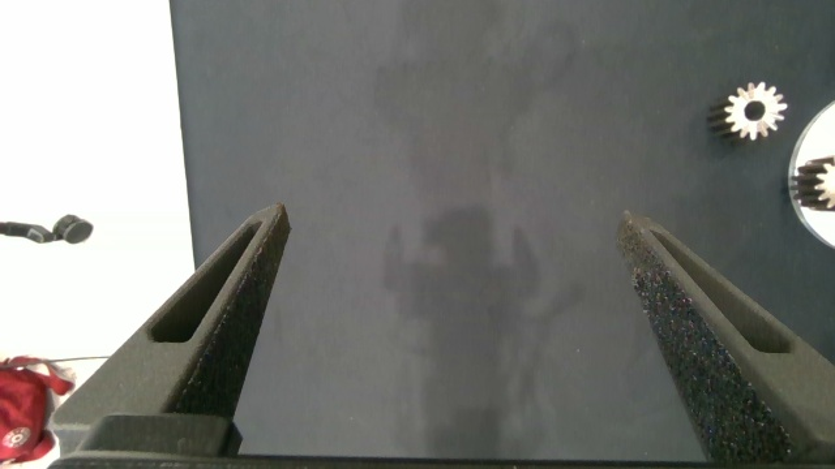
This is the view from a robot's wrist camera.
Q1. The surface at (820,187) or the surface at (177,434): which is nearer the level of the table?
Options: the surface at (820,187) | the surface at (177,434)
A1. the surface at (820,187)

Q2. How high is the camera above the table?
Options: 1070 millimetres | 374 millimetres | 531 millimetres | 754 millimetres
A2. 374 millimetres

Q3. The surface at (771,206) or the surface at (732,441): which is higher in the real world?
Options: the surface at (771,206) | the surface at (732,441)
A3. the surface at (732,441)

